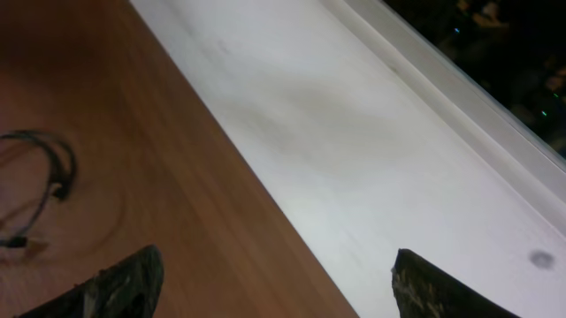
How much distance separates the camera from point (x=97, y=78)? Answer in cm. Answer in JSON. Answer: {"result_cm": 61.3}
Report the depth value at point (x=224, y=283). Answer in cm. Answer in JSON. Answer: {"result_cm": 47.5}
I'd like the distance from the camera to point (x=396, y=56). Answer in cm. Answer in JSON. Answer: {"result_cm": 32.3}
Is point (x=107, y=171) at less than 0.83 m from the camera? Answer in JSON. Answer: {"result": true}
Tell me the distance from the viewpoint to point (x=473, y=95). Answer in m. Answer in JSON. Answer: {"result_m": 0.298}
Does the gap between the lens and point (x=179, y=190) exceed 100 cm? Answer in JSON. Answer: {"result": false}
